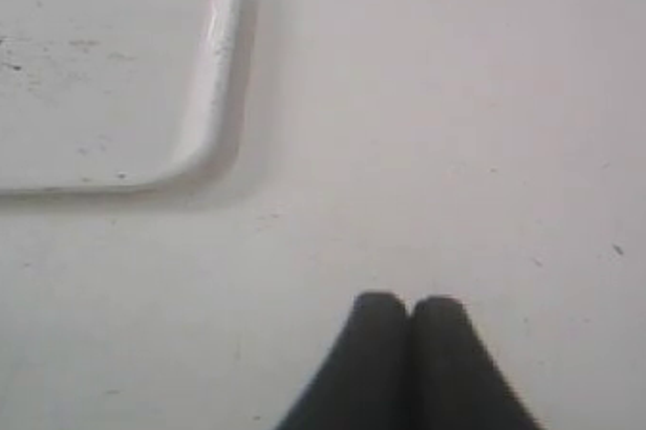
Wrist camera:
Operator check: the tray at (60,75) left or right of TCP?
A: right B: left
B

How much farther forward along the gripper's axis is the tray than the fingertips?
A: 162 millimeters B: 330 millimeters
B

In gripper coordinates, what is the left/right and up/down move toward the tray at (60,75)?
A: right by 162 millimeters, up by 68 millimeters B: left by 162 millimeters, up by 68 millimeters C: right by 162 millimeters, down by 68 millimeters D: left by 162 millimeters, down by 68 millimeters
D

